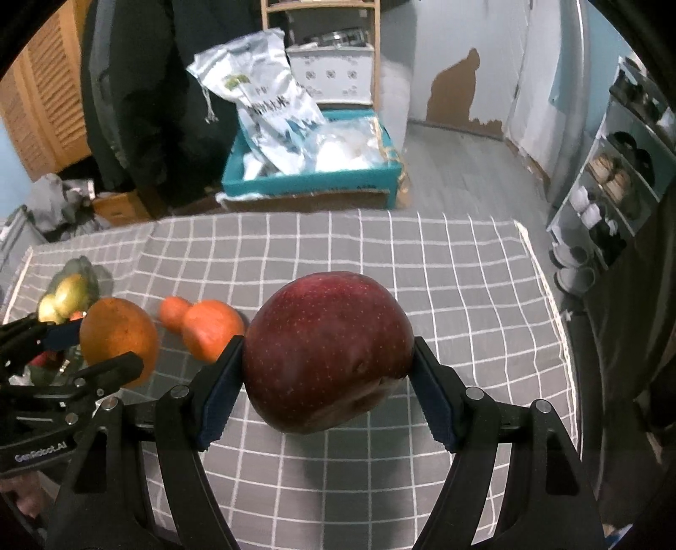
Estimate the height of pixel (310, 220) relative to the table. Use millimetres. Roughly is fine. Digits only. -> 21
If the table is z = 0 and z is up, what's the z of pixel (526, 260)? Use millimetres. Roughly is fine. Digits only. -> 18
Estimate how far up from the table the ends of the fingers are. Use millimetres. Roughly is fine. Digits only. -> 128
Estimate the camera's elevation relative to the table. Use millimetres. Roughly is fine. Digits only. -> 257
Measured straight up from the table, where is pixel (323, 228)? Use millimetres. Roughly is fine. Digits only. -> 17
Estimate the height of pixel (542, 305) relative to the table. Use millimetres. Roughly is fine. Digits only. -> 17
